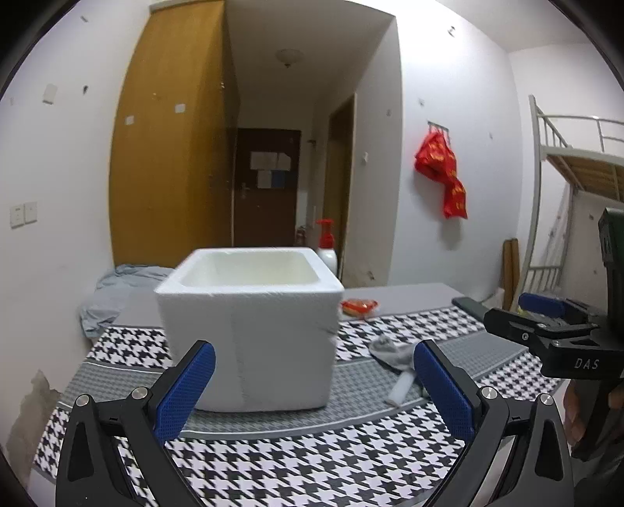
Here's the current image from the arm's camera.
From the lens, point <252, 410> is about 0.246 meters away.
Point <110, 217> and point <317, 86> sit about 3.016 meters from each other.
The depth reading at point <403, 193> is 1.393 meters.
